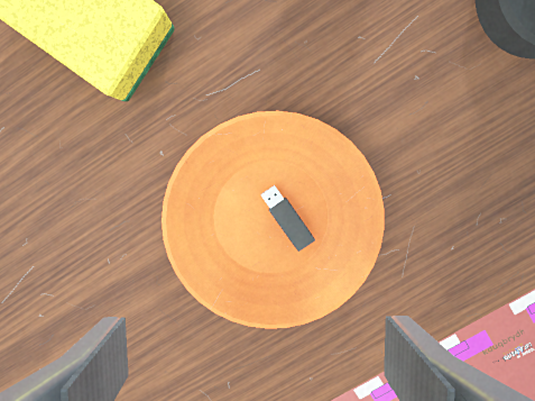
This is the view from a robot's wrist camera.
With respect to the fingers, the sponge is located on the left.
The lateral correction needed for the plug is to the right.
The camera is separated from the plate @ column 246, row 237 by 0.21 m.
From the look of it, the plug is 0.20 m from the camera.
